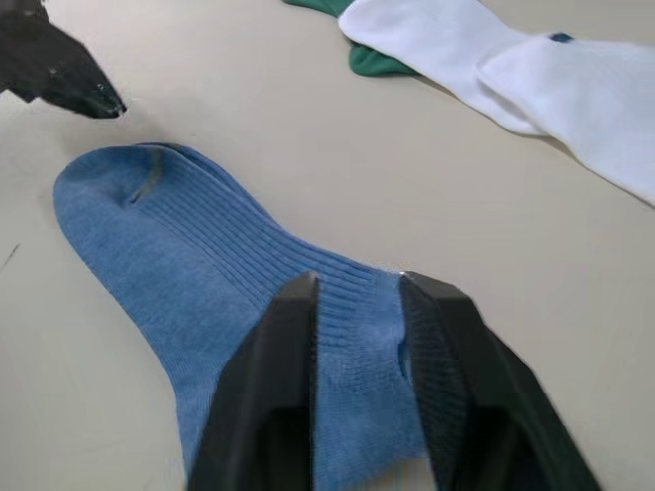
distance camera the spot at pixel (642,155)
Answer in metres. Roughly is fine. Approx. 0.19 metres
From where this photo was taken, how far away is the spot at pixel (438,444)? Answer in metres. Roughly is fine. Approx. 0.07 metres
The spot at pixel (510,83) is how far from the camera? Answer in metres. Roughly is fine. Approx. 0.22 metres
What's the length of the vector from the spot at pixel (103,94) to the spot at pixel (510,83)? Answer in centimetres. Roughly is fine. Approx. 23 centimetres
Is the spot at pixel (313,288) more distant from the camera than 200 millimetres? No
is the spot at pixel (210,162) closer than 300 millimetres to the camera Yes
